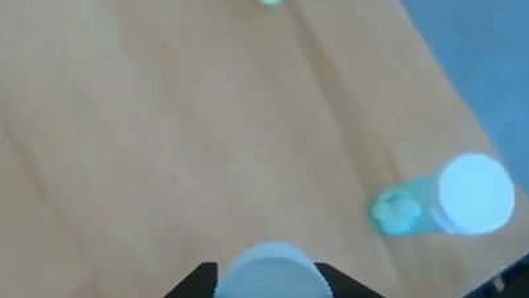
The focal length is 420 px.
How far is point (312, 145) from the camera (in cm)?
19.5
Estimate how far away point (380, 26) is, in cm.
20.2
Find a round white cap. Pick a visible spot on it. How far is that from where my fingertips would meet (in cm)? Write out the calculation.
Where the fingertips would meet: pixel (260, 277), depth ≈ 10.9 cm
Round white cap: pixel (476, 183), depth ≈ 13.8 cm
Forward = object depth - fingertip depth = 13.8 - 10.9 = 2.9 cm
Right of the fingertips ≈ 7.5 cm
Down from the fingertips ≈ -2.6 cm
Straight-line distance = √(forward² + right² + down²) = √(2.9² + 7.5² + (-2.6)²) = 8.5 cm
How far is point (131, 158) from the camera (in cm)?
18.9
